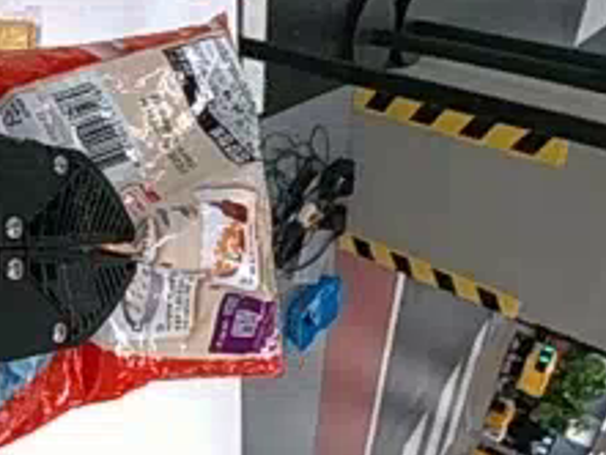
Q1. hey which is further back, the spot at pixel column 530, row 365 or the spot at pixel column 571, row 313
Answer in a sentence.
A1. The spot at pixel column 530, row 365 is more distant.

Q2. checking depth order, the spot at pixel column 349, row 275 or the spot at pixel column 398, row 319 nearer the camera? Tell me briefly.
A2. Going with the spot at pixel column 349, row 275.

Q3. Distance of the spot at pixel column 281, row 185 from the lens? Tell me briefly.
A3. 2.05 m.

